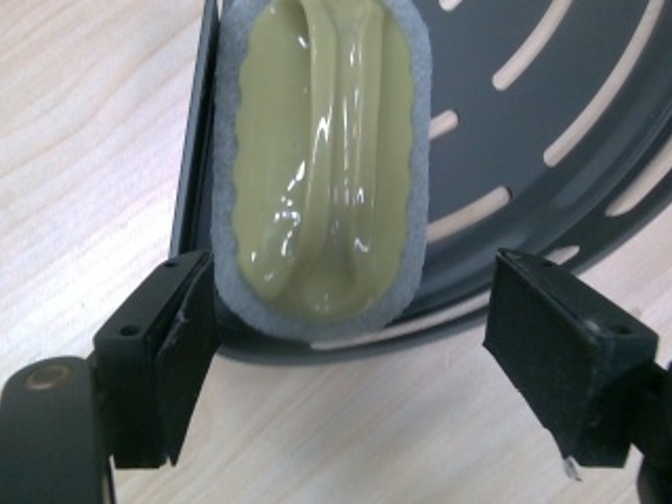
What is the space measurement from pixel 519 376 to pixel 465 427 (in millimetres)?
129

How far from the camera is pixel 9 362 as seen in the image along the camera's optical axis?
0.170 m

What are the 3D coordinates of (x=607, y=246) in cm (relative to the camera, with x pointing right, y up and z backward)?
(9.9, 0.2, -17.1)

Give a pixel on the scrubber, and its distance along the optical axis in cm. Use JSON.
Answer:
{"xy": [326, 179], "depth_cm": 14.6}

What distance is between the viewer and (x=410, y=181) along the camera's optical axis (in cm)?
16.7

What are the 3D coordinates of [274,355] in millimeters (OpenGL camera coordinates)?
(-22, -36, -157)

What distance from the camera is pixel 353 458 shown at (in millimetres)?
198

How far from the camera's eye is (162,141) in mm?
177

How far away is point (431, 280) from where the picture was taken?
7.80 inches

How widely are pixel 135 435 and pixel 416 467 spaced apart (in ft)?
0.538

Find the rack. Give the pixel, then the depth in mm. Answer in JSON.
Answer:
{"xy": [586, 95], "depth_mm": 209}

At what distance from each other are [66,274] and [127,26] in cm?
10.0

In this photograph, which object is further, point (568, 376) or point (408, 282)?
point (408, 282)

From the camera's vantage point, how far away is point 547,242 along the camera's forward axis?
0.677 ft

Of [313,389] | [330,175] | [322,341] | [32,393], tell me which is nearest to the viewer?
[32,393]

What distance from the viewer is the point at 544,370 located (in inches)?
3.27

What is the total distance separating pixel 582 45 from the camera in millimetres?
208

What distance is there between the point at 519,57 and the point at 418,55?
0.063 m

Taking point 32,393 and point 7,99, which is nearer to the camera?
point 32,393
